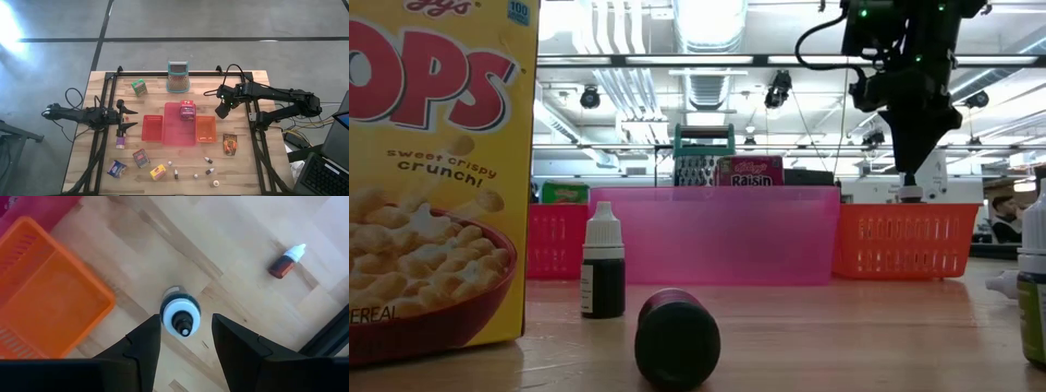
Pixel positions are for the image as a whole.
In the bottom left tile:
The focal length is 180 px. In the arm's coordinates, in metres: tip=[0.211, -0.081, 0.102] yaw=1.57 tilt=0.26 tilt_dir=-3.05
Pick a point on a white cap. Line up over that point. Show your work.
White cap: at (180, 311)
Going straight down, the gripper lands at: (190, 320)
Error right in the picture ≈ -0.006 m
Error up in the picture ≈ 0.004 m
Picture right, in the arm's axes = (cos(yaw), sin(yaw)) = (cos(1.57), sin(1.57)) = (0.001, 1.000)
Picture up, in the arm's axes = (-sin(yaw), cos(yaw)) = (-1.000, 0.001)
Move = error right × picture right + error up × picture up = -0.006 × (0.001, 1.000) + 0.004 × (-1.000, 0.001) = (-0.004, -0.006) m
Goal = tip + move = (0.211, -0.081) + (-0.004, -0.006) = (0.207, -0.087) m
Distance to move = √((-0.004)² + (-0.006)²) = 0.007 m
Lined up to begin with (within 0.02 m)? 0.007 < 0.02, so yes
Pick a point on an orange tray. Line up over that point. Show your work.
Orange tray: at (49, 305)
Going straight down, the gripper lands at: (190, 320)
Error right in the picture ≈ -0.167 m
Error up in the picture ≈ -0.007 m (measured in the arm's xy plane; from this camera angle, the point appears above the landing spot)
Picture right, in the arm's axes = (cos(yaw), sin(yaw)) = (cos(1.57), sin(1.57)) = (0.001, 1.000)
Picture up, in the arm's axes = (-sin(yaw), cos(yaw)) = (-1.000, 0.001)
Move = error right × picture right + error up × picture up = -0.167 × (0.001, 1.000) + (-0.007) × (-1.000, 0.001) = (0.007, -0.167) m
Goal = tip + move = (0.211, -0.081) + (0.007, -0.167) = (0.218, -0.248) m
Distance to move = √(0.007² + (-0.167)²) = 0.167 m
Lined up to begin with (within 0.02 m)? 0.167 ≥ 0.02, so no
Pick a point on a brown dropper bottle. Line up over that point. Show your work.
Brown dropper bottle: at (286, 260)
Going straight down, the gripper lands at: (190, 320)
Error right in the picture ≈ 0.118 m
Error up in the picture ≈ 0.046 m
Picture right, in the arm's axes = (cos(yaw), sin(yaw)) = (cos(1.57), sin(1.57)) = (0.001, 1.000)
Picture up, in the arm's axes = (-sin(yaw), cos(yaw)) = (-1.000, 0.001)
Move = error right × picture right + error up × picture up = 0.118 × (0.001, 1.000) + 0.046 × (-1.000, 0.001) = (-0.046, 0.118) m
Goal = tip + move = (0.211, -0.081) + (-0.046, 0.118) = (0.165, 0.037) m
Distance to move = √((-0.046)² + 0.118²) = 0.127 m
Lined up to begin with (within 0.02 m)? 0.127 ≥ 0.02, so no
